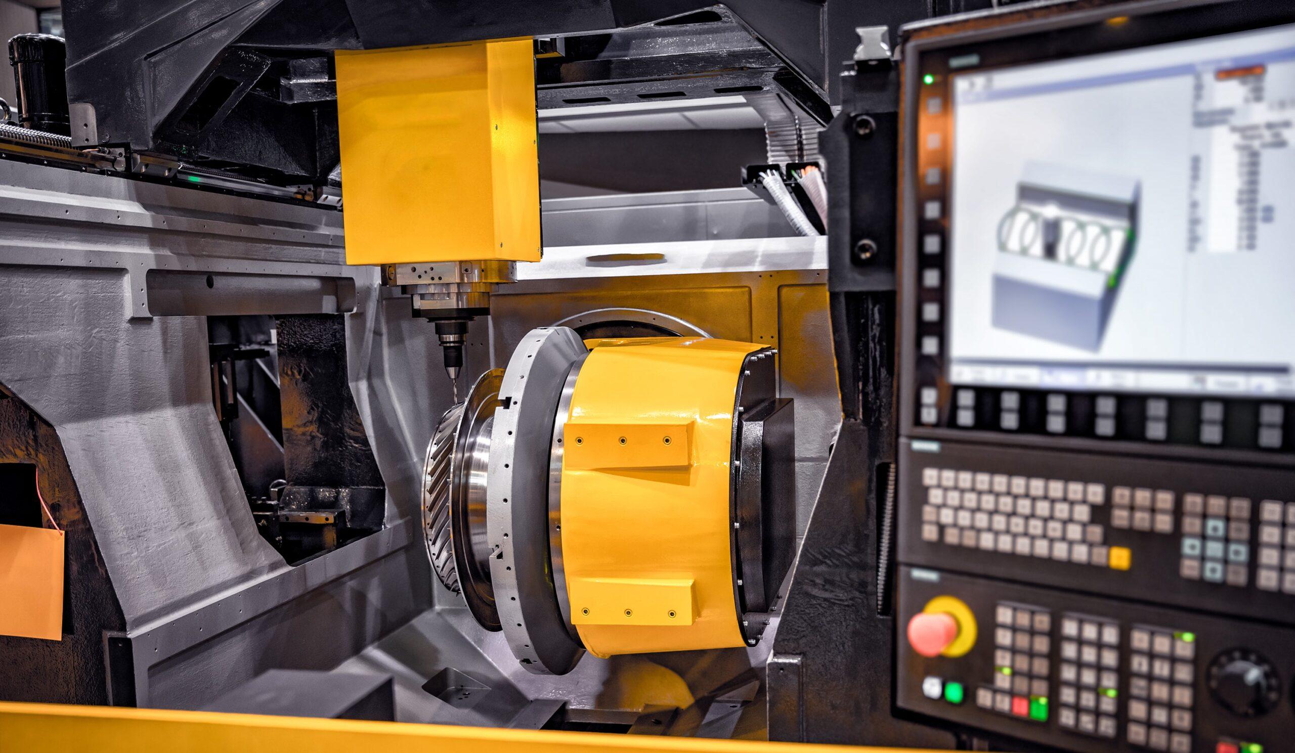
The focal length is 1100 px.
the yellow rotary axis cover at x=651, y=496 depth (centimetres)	243.5
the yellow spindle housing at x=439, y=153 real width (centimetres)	44.4
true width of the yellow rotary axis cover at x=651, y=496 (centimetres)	37.6
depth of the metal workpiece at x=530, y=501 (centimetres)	257.3
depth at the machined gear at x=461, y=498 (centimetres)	265.0
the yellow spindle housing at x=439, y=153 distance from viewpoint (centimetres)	253.6
